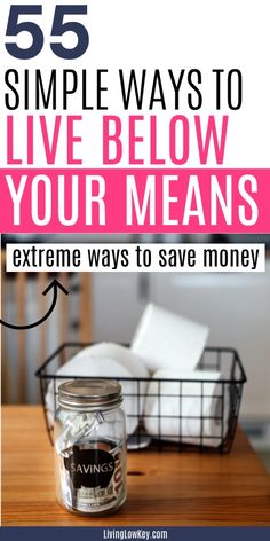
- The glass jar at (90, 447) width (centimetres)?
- The width across the glass jar at (90, 447) works out to 7.6 cm.
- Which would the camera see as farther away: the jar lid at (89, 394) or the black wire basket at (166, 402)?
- Looking at the jar lid at (89, 394) and the black wire basket at (166, 402), the one further back is the black wire basket.
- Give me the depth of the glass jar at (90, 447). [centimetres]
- The glass jar at (90, 447) appears at a camera distance of 121.2 cm.
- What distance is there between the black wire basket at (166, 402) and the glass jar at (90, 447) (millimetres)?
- The 3D distance between the black wire basket at (166, 402) and the glass jar at (90, 447) comes to 225 mm.
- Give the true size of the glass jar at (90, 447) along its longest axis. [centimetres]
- The longest measurement of the glass jar at (90, 447) is around 14.7 cm.
